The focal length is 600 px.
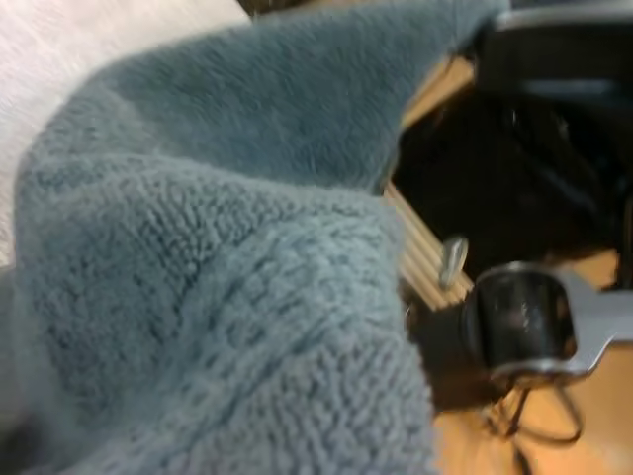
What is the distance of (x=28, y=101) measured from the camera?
1.210 ft

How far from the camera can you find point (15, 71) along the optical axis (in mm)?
369

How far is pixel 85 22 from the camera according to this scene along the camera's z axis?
411mm

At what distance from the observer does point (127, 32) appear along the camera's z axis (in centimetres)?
43.2

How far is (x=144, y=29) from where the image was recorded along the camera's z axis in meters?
0.44

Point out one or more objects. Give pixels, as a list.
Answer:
- towel (219, 257)

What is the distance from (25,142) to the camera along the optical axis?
0.36m

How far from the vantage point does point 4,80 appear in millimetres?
363

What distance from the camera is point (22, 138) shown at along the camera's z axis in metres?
0.36
